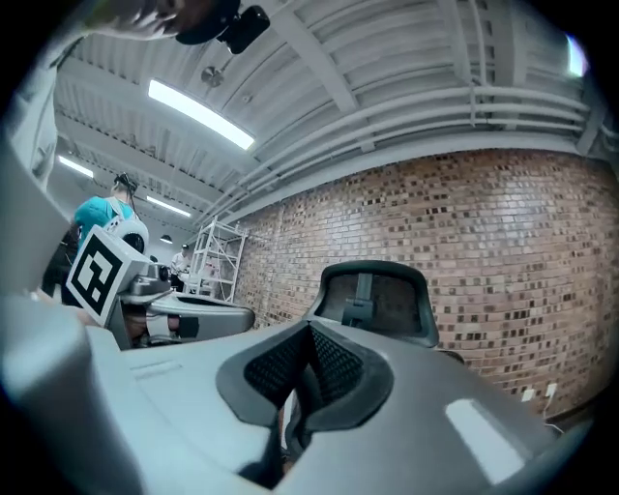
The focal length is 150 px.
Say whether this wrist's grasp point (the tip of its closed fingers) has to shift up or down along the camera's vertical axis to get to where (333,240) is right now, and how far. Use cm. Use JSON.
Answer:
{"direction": "up", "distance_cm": 10.4}

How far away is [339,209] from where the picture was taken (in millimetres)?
1454

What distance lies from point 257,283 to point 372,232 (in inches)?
61.28

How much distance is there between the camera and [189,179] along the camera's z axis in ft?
7.88

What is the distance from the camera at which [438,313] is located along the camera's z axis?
0.73m

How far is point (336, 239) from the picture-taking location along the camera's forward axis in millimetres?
1376

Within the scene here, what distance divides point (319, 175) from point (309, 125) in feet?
2.14

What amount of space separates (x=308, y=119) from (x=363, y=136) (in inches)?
28.21

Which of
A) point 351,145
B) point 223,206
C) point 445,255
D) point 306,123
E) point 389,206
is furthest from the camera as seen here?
point 223,206

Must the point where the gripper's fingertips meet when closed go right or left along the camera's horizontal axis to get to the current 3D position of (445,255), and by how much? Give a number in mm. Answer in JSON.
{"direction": "right", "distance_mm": 948}

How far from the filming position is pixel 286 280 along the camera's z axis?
158.8cm

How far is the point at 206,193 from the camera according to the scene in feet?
8.91

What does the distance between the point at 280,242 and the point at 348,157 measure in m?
1.36

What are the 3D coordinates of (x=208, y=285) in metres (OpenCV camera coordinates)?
(-2.132, 0.844, 2.642)

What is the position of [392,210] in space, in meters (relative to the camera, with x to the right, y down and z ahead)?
(0.698, -0.301, 1.132)

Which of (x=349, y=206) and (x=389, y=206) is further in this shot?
(x=349, y=206)

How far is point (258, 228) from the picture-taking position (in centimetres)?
227.2

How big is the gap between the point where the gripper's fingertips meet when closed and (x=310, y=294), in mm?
1320

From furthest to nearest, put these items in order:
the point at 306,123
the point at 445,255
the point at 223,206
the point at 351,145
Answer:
the point at 223,206 > the point at 306,123 > the point at 351,145 > the point at 445,255

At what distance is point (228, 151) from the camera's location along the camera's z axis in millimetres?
1841

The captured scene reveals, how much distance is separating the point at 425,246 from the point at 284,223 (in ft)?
5.15

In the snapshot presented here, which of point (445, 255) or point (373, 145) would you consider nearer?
point (445, 255)

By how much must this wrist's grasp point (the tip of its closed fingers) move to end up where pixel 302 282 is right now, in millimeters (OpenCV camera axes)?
(-75, 329, 1355)

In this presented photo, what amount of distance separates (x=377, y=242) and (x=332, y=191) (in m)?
0.80

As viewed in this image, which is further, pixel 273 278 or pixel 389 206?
pixel 273 278

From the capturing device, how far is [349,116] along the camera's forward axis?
39.85 inches

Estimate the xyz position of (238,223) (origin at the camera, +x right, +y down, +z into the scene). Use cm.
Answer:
(-134.6, -40.7, 256.0)
